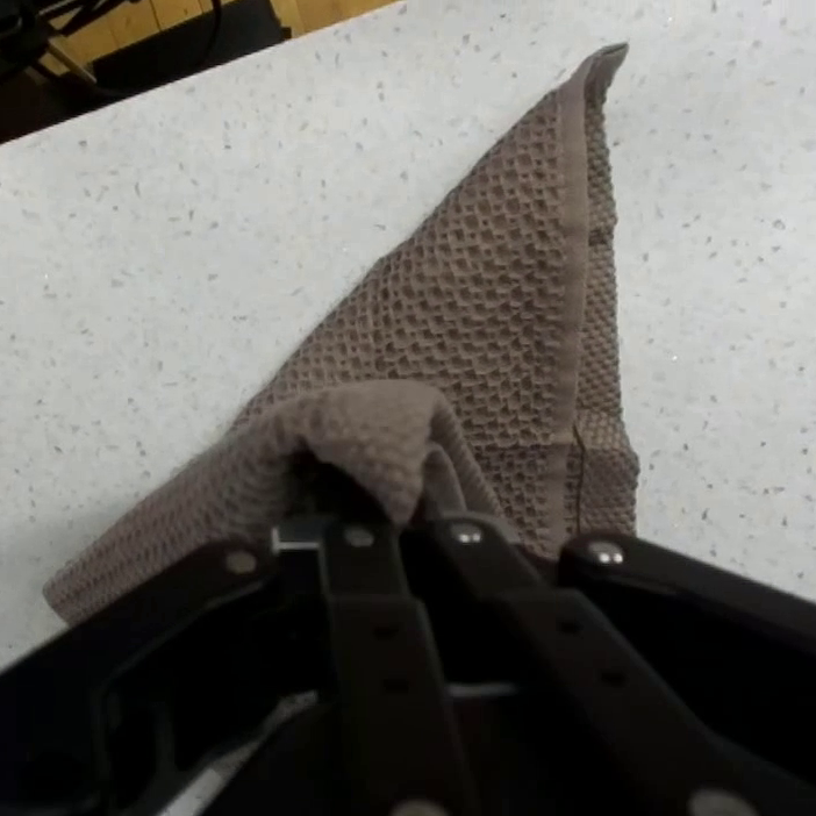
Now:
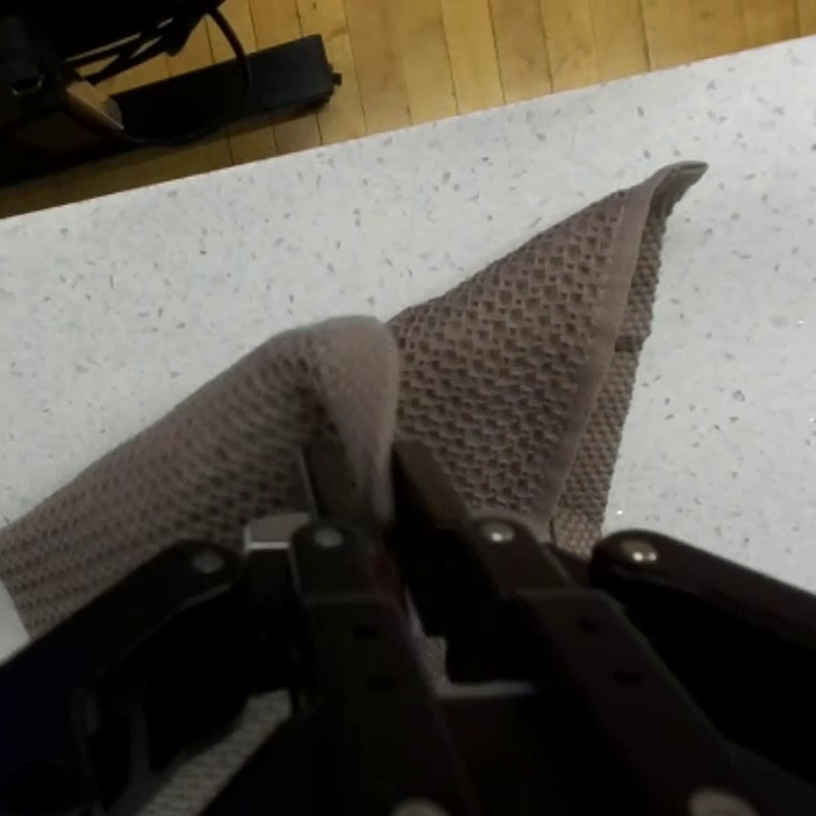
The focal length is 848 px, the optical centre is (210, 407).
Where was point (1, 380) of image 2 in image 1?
[36, 306]
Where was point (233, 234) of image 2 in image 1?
[256, 124]
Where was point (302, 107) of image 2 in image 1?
hidden
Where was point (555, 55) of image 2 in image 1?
out of view
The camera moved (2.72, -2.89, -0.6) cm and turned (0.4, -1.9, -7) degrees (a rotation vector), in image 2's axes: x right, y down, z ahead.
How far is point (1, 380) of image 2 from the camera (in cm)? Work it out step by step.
Match in image 1: (36, 306)
Lens distortion: small
With the camera's turn undone = (36, 306) rotated by (-0.4, 1.9, 7) degrees = (78, 294)
Shift in y = 294 - 380 = -86 px
Pixels from centre = 294 - 407 = -113 px
Depth = (focal length * move down - pixels from centre * move ahead) / shift = (848 * (-2.89) - (-113) * (-0.6)) / (-86) = (-2450.72 - 67.8) / (-86) = -2518.52 / (-86) = 29.3 cm
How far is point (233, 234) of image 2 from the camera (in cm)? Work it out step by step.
Match in image 1: (256, 124)
Lens distortion: small
With the camera's turn undone = (256, 124) rotated by (-0.4, 1.9, 7) degrees = (318, 139)
Shift in y = 139 - 234 = -95 px
Pixels from centre = 139 - 407 = -268 px
Depth = (focal length * move down - pixels from centre * move ahead) / shift = (848 * (-2.89) - (-268) * (-0.6)) / (-95) = (-2450.72 - 160.8) / (-95) = -2611.52 / (-95) = 27.5 cm
